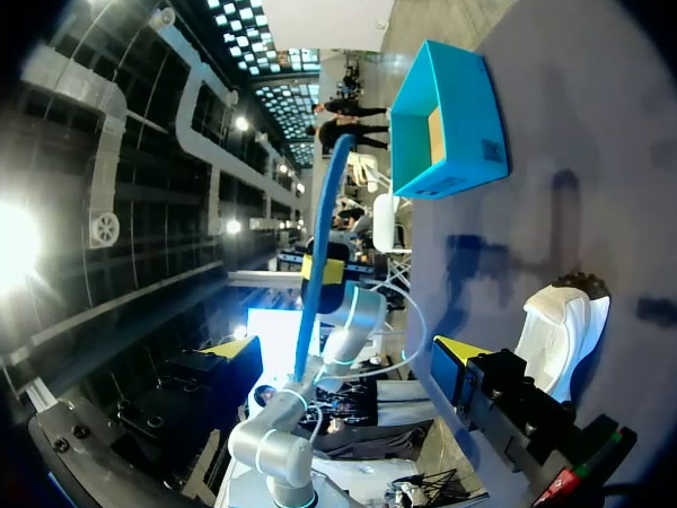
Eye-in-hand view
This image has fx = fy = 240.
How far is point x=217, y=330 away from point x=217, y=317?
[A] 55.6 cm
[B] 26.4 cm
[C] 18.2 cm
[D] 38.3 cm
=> [D] 38.3 cm
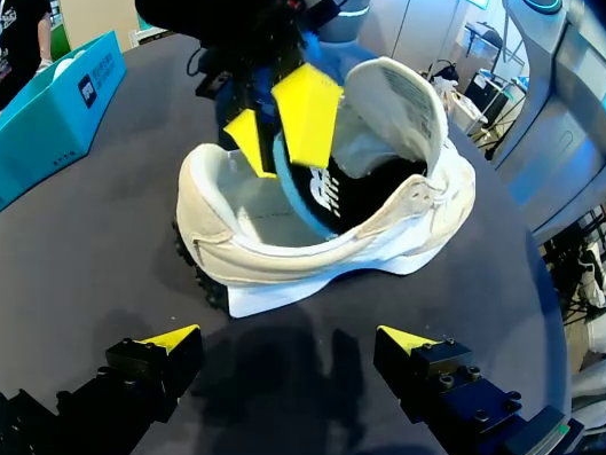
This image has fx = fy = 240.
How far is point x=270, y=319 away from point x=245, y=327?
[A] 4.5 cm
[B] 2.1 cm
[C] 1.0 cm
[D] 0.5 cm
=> [B] 2.1 cm
